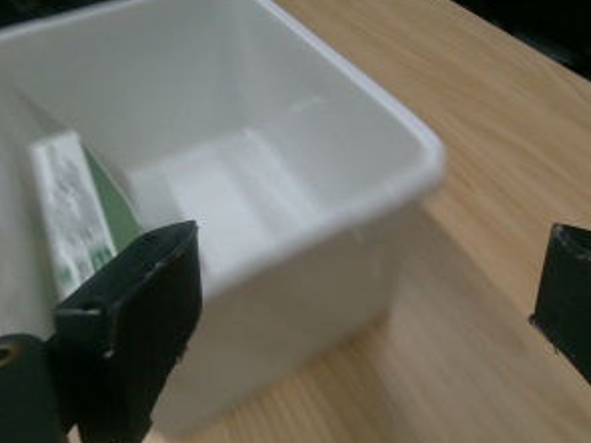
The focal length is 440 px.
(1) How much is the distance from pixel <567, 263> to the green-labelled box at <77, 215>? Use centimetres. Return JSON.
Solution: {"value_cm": 20.8}
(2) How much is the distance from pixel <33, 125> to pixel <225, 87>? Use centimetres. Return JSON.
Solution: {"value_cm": 13.8}
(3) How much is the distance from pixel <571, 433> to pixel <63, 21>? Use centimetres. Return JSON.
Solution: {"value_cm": 37.6}
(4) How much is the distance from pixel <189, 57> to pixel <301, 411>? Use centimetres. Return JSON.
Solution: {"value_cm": 25.9}
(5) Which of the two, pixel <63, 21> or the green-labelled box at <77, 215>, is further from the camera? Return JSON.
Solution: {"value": "pixel <63, 21>"}
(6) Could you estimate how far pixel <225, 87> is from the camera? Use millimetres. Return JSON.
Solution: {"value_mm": 359}
